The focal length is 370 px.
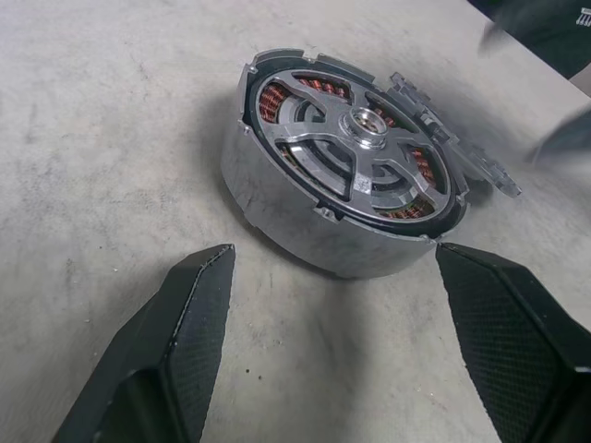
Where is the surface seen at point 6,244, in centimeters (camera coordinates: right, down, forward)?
(-6.3, 0.4, 7.8)

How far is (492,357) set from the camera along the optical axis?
2.81 inches

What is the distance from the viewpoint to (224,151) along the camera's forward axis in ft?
0.37

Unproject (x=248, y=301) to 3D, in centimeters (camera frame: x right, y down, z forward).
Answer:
(-1.2, 2.0, 9.4)

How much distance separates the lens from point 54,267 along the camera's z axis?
79 millimetres

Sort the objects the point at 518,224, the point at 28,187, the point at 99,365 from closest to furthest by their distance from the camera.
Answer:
the point at 99,365
the point at 28,187
the point at 518,224

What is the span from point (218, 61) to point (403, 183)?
91 mm

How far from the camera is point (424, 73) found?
232 mm

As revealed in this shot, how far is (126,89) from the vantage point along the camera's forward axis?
120 millimetres

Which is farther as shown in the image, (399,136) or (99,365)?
(399,136)

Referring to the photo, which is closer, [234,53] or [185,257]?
[185,257]

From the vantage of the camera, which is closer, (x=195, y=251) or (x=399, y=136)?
(x=195, y=251)

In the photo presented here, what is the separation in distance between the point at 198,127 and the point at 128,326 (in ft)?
0.26

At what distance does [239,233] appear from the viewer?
10.6 centimetres

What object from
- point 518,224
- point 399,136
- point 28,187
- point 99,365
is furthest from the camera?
point 518,224

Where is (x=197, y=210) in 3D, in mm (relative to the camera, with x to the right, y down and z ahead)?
(-28, -4, 104)

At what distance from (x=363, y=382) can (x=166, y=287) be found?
56 millimetres

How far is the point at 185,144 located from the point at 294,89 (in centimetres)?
4.2

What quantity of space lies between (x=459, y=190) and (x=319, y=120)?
0.06m

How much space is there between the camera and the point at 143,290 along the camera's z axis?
0.08 metres

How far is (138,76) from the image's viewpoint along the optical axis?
0.13 m

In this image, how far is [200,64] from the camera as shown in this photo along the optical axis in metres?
0.14

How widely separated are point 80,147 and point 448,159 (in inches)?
5.03
